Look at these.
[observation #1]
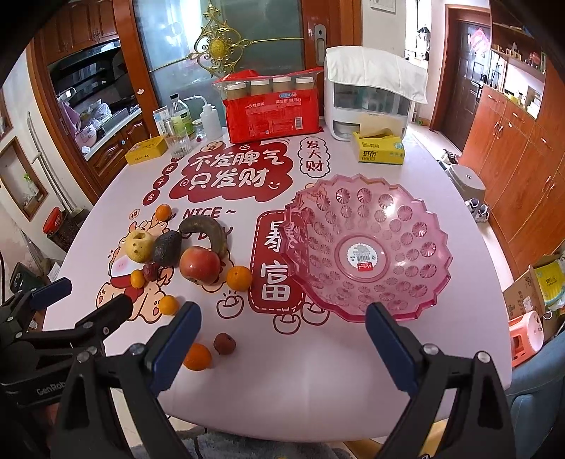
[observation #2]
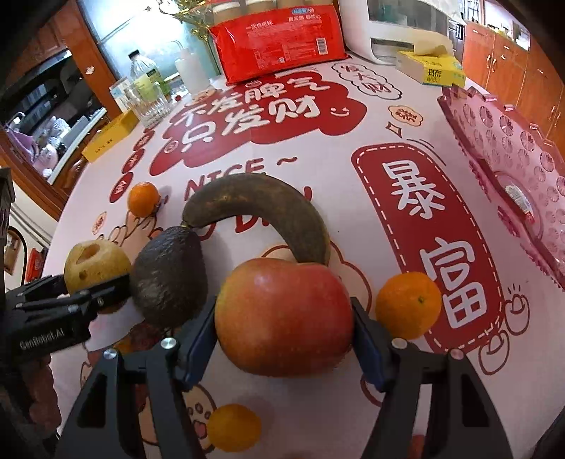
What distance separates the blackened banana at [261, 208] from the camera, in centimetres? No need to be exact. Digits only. 16
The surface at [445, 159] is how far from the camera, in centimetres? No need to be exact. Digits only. 17
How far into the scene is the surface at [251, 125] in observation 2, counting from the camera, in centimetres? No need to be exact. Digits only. 26
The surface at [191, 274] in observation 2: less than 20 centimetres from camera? Yep
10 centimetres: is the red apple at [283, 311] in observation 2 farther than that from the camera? Nope
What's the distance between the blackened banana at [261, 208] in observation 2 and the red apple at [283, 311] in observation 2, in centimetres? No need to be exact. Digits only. 9
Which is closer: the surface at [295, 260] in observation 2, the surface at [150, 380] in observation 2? surface at [150, 380] in observation 2
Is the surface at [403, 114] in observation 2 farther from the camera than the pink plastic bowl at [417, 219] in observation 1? Nope
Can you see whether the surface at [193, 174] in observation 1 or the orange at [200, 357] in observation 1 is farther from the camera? surface at [193, 174] in observation 1
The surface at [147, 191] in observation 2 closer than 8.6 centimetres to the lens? Nope
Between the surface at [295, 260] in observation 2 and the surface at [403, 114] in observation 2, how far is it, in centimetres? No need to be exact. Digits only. 25
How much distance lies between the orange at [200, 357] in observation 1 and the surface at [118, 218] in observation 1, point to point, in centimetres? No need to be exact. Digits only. 48
